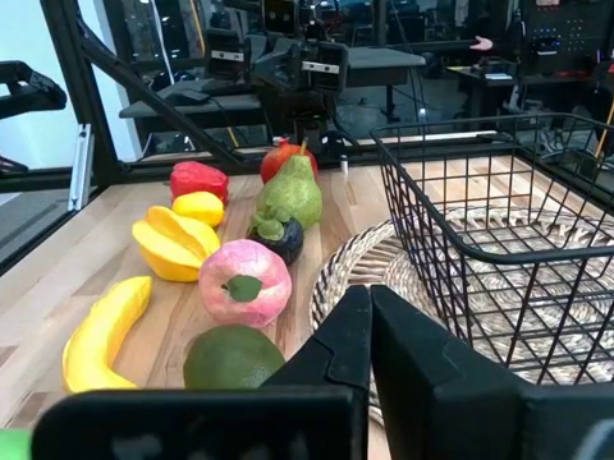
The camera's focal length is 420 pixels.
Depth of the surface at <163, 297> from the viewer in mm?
419 mm.
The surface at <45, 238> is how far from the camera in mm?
568 mm.
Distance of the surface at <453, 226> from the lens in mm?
485 mm.
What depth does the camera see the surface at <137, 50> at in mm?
3644 mm.
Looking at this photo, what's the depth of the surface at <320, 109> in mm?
701 mm.
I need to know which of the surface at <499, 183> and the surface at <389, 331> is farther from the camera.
The surface at <499, 183>.
